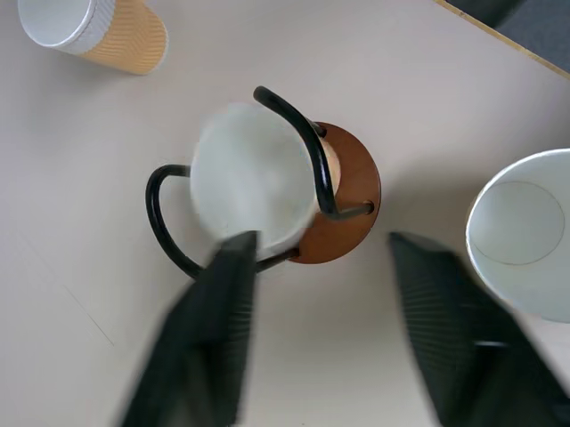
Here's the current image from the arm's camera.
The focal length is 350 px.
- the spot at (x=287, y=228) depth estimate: 17.8 cm
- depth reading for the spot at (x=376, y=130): 24.6 cm
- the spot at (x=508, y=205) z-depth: 21.7 cm
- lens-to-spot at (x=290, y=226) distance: 17.7 cm
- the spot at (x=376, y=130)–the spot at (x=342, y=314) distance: 13.5 cm
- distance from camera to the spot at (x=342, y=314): 25.6 cm
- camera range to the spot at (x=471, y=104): 22.7 cm
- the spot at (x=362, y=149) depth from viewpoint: 24.3 cm
